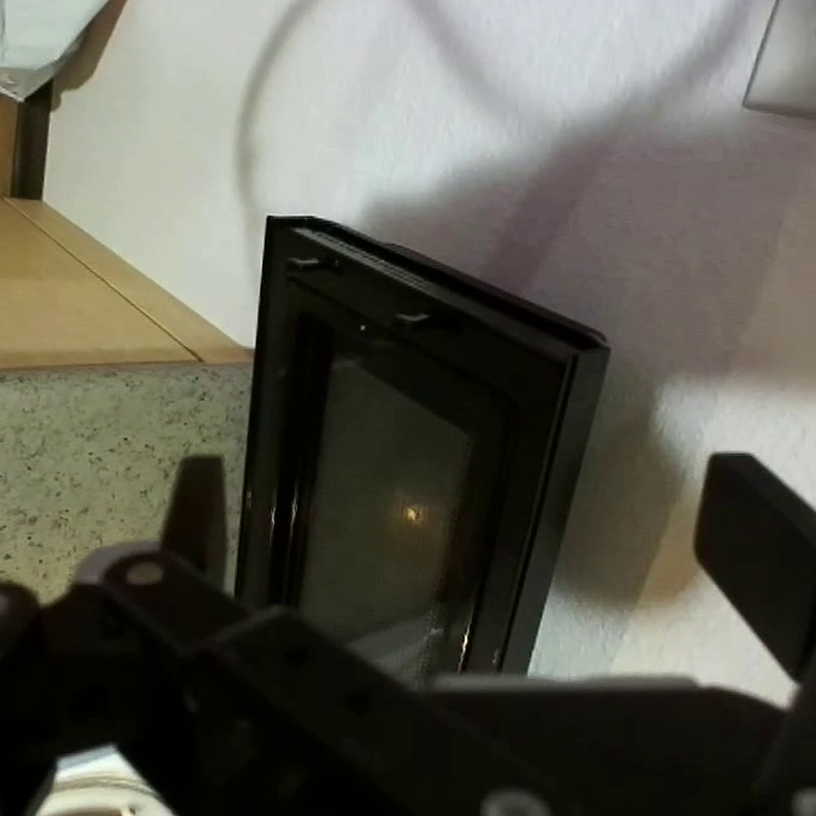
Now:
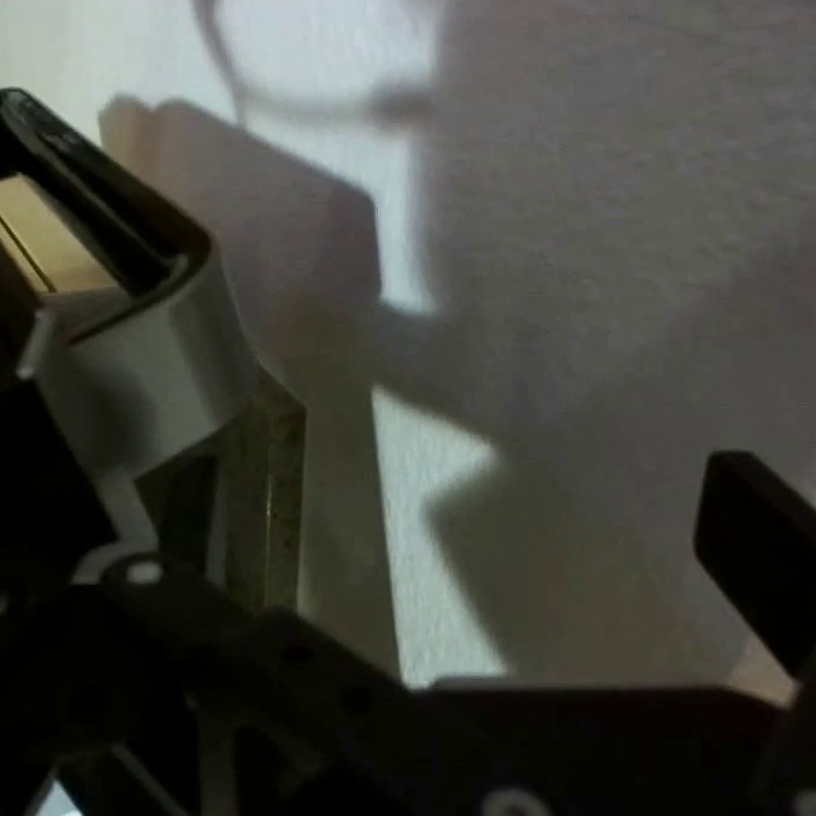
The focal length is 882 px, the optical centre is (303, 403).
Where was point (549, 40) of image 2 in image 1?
[607, 261]
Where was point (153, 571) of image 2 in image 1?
on the gripper
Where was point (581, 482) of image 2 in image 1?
[609, 472]
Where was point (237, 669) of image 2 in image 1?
on the gripper
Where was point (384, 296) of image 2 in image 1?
hidden
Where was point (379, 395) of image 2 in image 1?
hidden
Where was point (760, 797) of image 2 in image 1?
on the gripper
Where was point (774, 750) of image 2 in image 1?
on the gripper
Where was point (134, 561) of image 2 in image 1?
on the gripper
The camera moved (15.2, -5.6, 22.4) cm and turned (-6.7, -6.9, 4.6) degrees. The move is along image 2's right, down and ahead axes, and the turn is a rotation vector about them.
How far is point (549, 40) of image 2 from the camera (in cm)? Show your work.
Same point in image 1: (607, 261)
Lens distortion: small
Without the rotation = (607, 261) rotated by (6.7, 6.9, -4.6) degrees = (725, 112)
Shift in x = 725 - 549 = 176 px
Pixels from centre = 725 - 303 = 422 px
Depth = (focal length * move right - pixels from centre * move ahead) / shift = (882 * 15.2 - 422 * 22.4) / 176 = (13406.4 - 9452.8) / 176 = 3953.6 / 176 = 22.5 cm
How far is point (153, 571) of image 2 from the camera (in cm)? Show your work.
Same point in image 1: it moves with the camera, so can't triangulate
Estimated depth ≈ 11.4 cm
